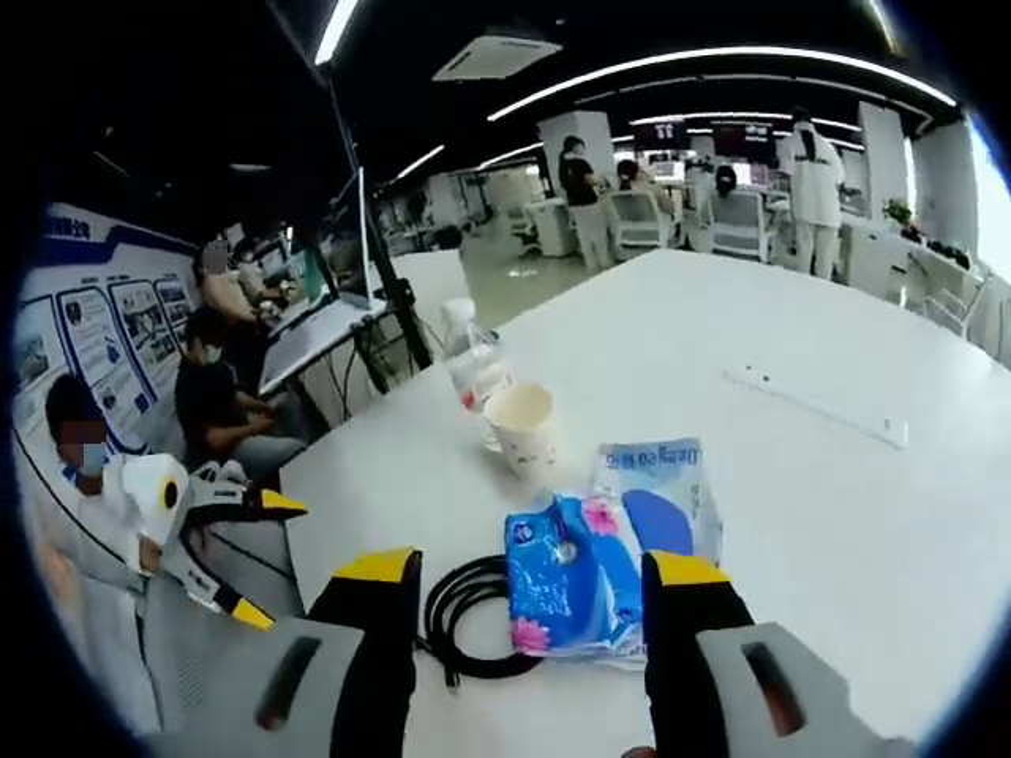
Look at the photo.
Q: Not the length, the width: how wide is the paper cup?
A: 2.1 inches
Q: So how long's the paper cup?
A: 3.9 inches
